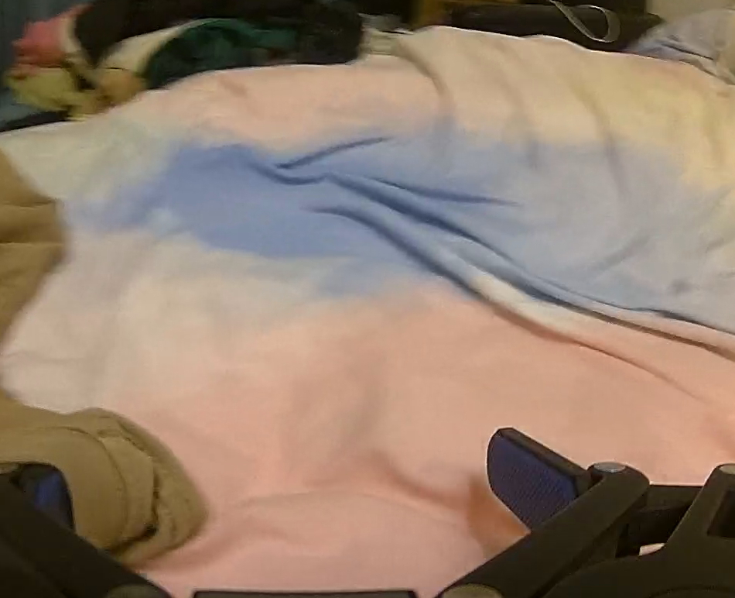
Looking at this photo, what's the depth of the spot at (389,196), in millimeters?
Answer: 342 millimeters.
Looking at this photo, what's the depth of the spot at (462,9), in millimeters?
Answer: 1023 millimeters.
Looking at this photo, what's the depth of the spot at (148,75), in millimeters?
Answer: 974 millimeters.
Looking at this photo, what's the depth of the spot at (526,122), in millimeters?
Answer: 440 millimeters.
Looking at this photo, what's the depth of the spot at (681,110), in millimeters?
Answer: 511 millimeters.
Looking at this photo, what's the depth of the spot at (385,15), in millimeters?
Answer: 1537 millimeters.
